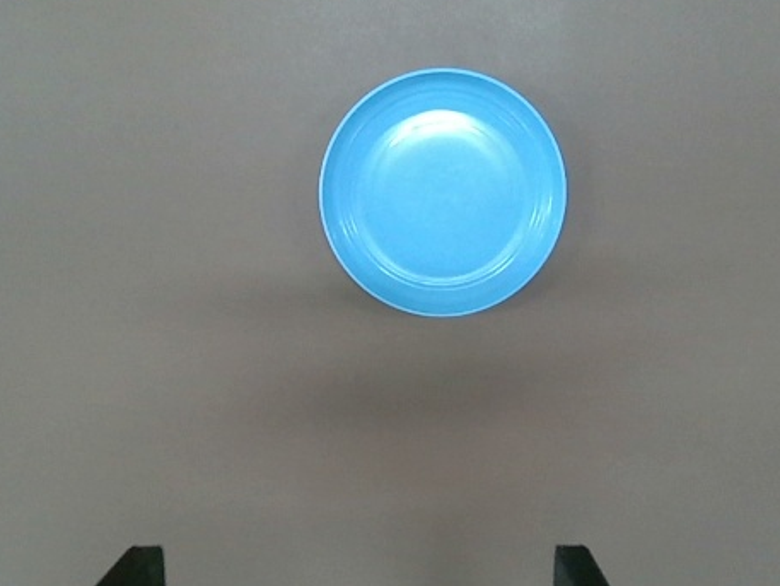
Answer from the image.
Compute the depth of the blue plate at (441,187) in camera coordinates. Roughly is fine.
Approximately 21 in.
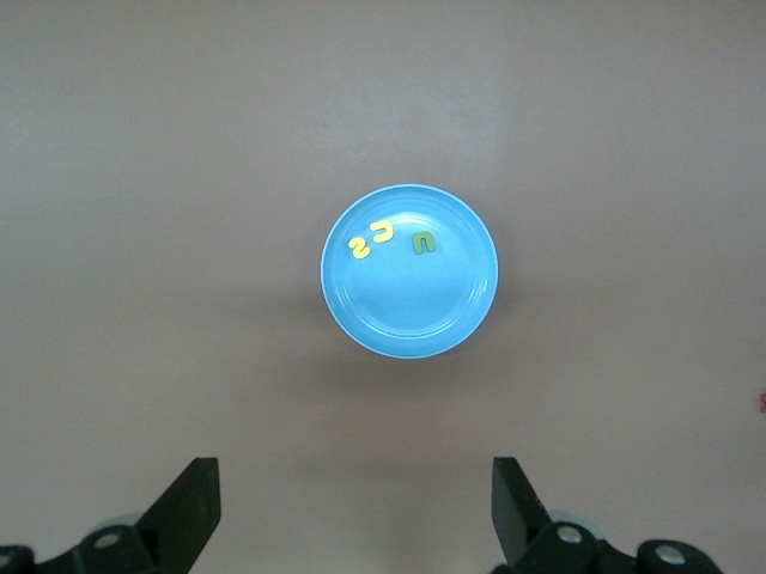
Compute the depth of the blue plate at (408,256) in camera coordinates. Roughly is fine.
Approximately 21 in.
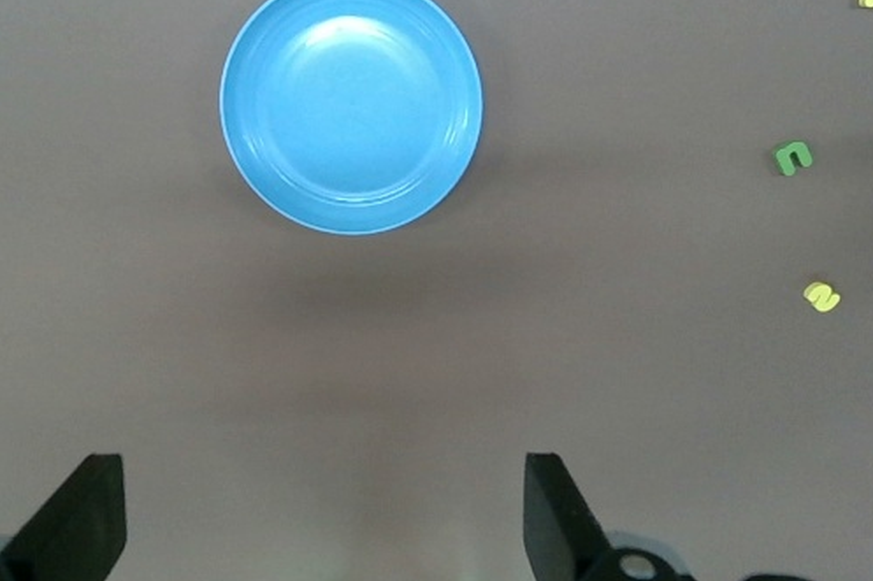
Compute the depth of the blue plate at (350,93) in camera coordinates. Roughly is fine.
Approximately 21 in.
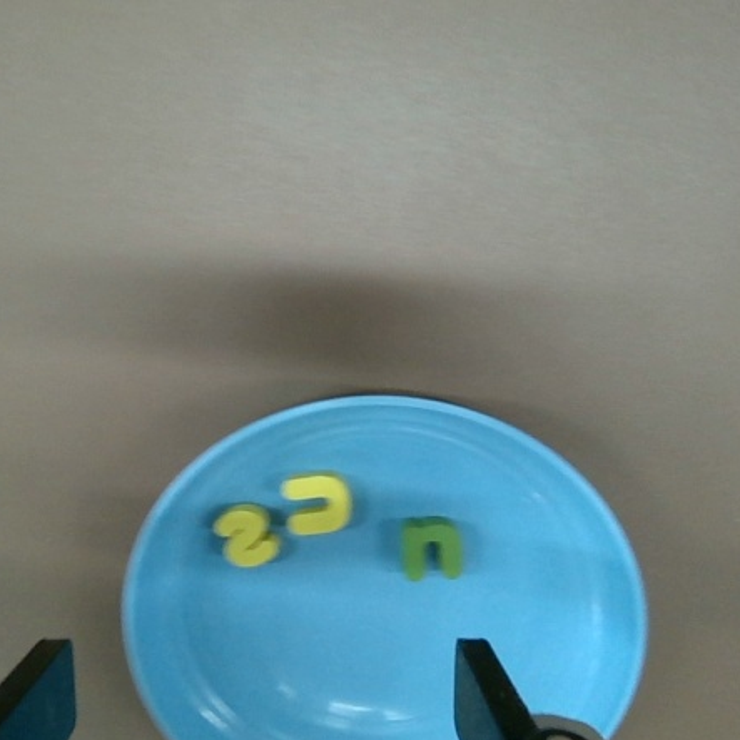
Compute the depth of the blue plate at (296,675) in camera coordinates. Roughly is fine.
Approximately 11 in.
